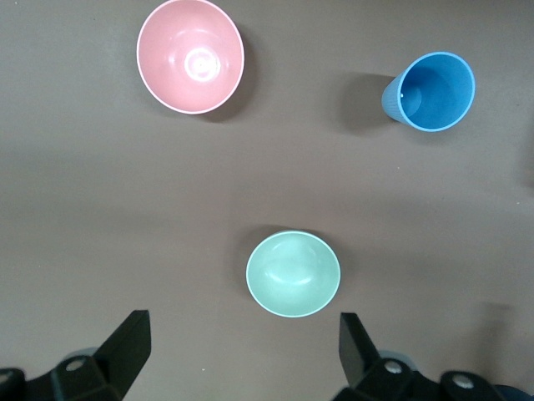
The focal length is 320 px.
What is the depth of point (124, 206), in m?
0.507
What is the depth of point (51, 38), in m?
0.453
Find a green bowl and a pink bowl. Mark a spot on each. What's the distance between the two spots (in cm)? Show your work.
Green bowl: at (293, 274), depth ≈ 51.5 cm
Pink bowl: at (190, 55), depth ≈ 44.1 cm
Offset in the image plane ≈ 34.8 cm
Depth offset = 51.5 - 44.1 = 7.4 cm
Distance = √(offset in the image plane² + depth offset²) = √(34.8² + 7.4²) = 35.6 cm
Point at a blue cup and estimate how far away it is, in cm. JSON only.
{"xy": [430, 93], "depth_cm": 42.3}
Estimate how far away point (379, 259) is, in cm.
51.0
